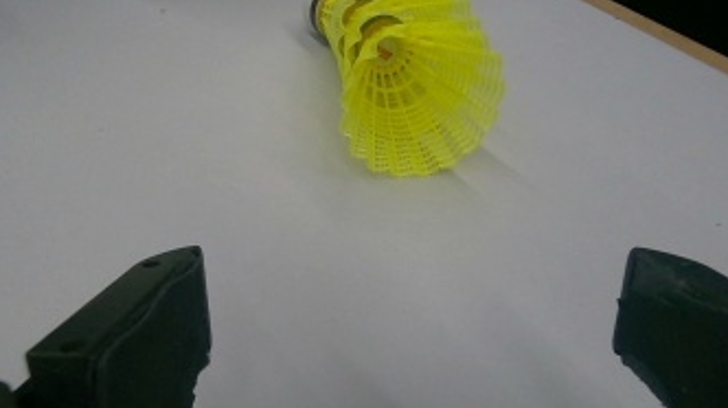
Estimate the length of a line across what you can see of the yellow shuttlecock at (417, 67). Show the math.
Real span ~ 5.9 cm
Endpoints: (342, 91), (487, 46)
Apparent span = sqrt((487 - 342)**2 + (91 - 46)**2) = 152 px
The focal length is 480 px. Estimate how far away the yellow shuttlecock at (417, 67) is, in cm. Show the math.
Depth = focal length * real span / apparent span = 480 * 5.9 / 152 = 18.6 cm
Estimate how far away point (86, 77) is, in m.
0.21
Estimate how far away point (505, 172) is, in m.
0.21
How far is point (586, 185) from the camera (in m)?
0.21
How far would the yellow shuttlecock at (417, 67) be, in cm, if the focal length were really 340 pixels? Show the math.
Depth = focal length * real span / apparent span = 340 * 5.9 / 152 = 13.2 cm
